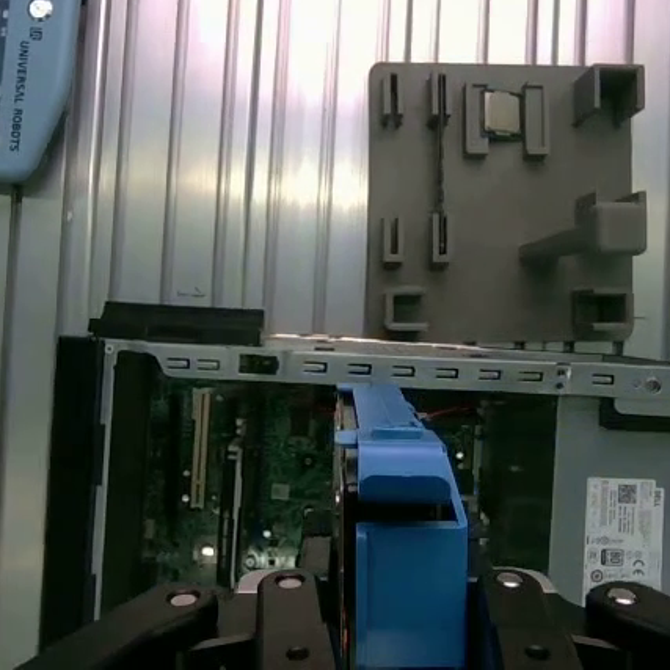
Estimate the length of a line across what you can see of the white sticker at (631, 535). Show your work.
True size ≈ 4.1 cm
Edges: (586, 534), (661, 537)
Size in pixels = √((661 − 586)² + (537 − 534)²) = 75 px
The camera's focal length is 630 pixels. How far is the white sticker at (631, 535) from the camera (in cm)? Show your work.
Depth = focal length × true size ÷ size in pixels = 630 × 4.1 ÷ 75 = 34.4 cm
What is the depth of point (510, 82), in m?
0.487
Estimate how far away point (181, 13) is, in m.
0.491
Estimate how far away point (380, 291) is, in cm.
48.1
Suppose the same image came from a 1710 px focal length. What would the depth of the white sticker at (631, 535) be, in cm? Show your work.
Depth = focal length × true size ÷ size in pixels = 1710 × 4.1 ÷ 75 = 93.5 cm
